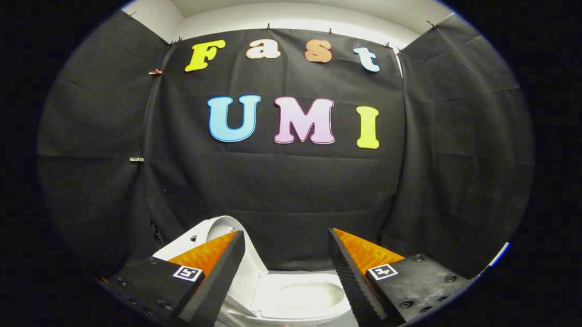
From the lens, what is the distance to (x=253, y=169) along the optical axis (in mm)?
934

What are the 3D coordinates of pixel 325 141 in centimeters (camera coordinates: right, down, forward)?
(19.8, -14.1, 96.3)

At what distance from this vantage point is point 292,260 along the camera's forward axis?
1.007 meters

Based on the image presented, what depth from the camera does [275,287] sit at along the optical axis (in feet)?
1.600

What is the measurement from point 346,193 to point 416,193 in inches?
19.13

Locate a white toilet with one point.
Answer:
(284, 295)

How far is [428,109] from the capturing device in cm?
78.4

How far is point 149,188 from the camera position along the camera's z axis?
90.2 centimetres

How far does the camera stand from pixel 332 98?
3.193 feet

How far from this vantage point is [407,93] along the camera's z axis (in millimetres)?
963

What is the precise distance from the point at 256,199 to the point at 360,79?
1131 millimetres

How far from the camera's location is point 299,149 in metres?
0.951

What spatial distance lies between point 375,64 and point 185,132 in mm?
1449

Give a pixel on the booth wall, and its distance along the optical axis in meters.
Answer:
(289, 197), 0.953 meters

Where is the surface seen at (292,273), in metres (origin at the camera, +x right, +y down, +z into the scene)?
(0.014, 0.897, 0.987)

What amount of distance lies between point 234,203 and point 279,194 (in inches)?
10.90
